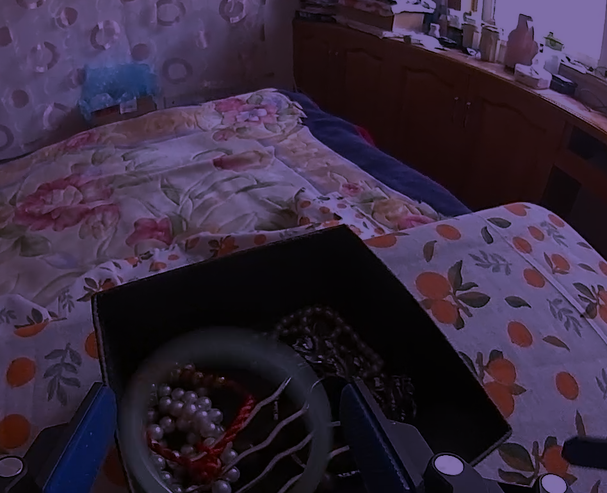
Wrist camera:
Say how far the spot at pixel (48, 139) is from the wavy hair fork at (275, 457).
Measured point to point, the spot at pixel (48, 139) and the wavy hair fork at (275, 457) are 195.8cm apart.

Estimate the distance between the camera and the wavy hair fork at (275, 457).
The range from the camera to the wavy hair fork at (275, 457) is 13.5cm.

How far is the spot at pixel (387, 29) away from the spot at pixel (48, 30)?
Straight-line distance, the spot at pixel (387, 29) to the spot at pixel (48, 30): 147.4cm.

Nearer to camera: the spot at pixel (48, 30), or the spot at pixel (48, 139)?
Looking at the spot at pixel (48, 30) and the spot at pixel (48, 139), what sits nearer the lens is the spot at pixel (48, 30).

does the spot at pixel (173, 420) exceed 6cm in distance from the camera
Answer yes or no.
Yes

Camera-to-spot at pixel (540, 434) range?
The spot at pixel (540, 434) sits 17.3cm from the camera.

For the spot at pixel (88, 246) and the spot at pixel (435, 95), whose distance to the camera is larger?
Seen from the camera, of the spot at pixel (88, 246) and the spot at pixel (435, 95) the further one is the spot at pixel (435, 95).

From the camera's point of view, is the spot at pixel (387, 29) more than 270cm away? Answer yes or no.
No

